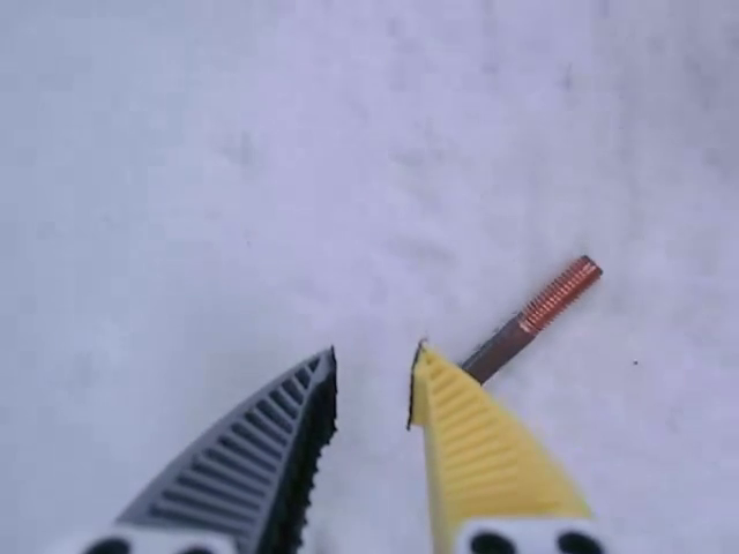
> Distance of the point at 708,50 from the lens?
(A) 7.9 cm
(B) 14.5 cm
B
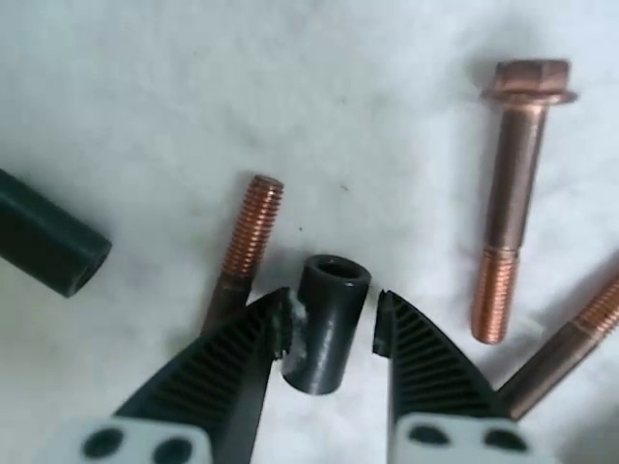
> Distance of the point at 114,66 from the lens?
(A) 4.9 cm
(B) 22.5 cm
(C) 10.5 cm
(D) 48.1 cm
C
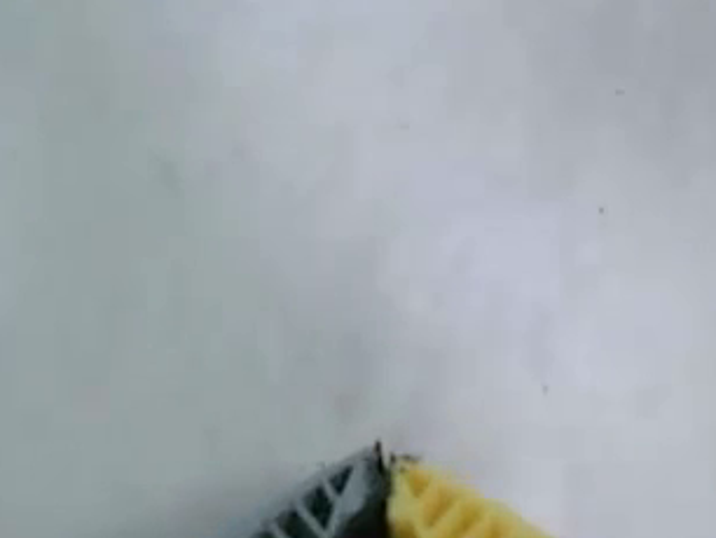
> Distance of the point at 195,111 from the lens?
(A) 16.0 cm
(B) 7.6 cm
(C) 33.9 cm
A
